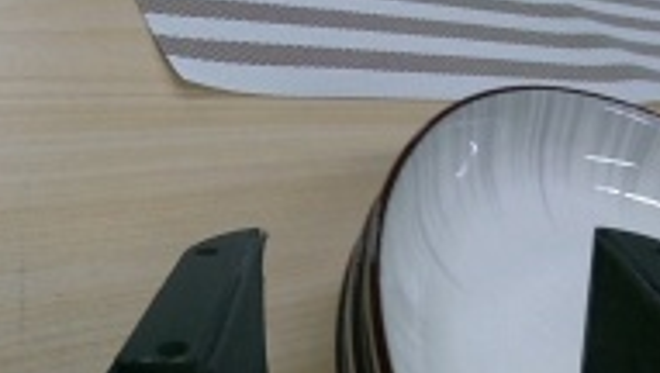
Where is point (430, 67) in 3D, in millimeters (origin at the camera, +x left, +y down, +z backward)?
(-38, -44, -281)

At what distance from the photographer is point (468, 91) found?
0.918 ft

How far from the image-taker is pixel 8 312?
15.0cm

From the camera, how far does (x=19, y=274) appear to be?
157mm

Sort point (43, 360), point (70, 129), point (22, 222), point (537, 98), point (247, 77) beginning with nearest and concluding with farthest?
point (43, 360) < point (22, 222) < point (70, 129) < point (537, 98) < point (247, 77)

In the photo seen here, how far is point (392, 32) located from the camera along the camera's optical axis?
0.944ft

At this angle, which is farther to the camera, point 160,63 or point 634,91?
point 634,91

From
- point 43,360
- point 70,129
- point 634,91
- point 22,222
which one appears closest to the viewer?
point 43,360

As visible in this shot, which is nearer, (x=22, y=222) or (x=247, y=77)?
(x=22, y=222)

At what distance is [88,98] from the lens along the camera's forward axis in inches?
7.93

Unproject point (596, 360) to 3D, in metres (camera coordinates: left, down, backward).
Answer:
(-0.035, 0.023, -0.094)

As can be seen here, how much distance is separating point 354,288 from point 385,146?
4.61 inches

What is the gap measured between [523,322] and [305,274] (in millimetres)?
59

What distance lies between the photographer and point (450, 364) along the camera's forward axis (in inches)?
6.75

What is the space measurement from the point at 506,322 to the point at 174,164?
95mm

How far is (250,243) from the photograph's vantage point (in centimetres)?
9.9

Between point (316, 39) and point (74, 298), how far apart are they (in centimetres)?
13.8

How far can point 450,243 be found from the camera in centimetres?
18.9

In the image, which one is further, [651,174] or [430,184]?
[651,174]

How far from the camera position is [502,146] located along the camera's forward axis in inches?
8.16

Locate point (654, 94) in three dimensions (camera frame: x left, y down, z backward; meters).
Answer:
(-0.151, -0.042, -0.344)

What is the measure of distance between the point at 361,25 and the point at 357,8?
11 millimetres

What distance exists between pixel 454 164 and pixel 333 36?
9.6 cm
